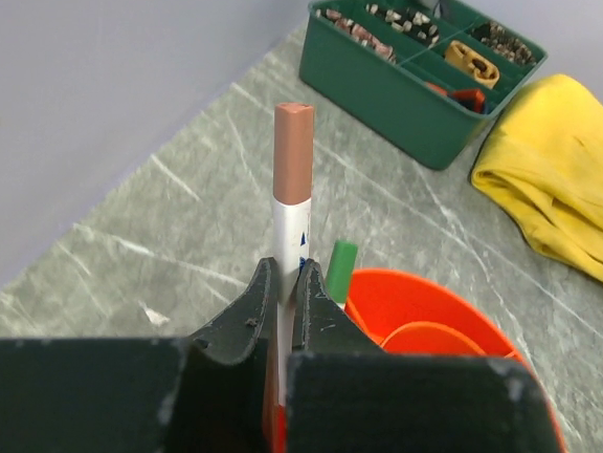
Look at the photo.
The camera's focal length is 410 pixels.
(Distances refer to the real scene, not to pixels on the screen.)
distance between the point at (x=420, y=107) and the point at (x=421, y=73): 6.7 cm
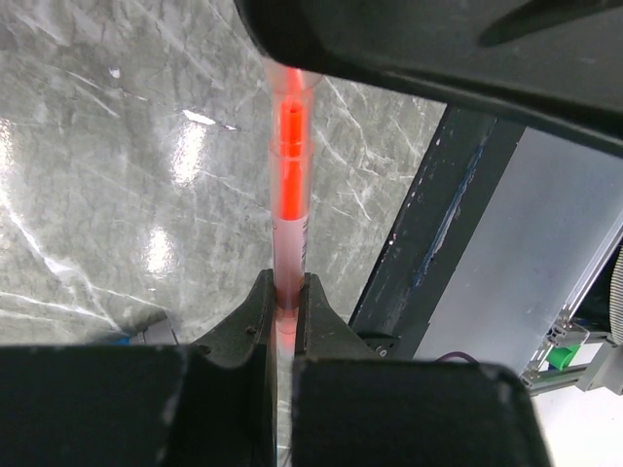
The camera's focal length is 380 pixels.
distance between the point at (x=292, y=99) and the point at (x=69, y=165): 19.6 cm
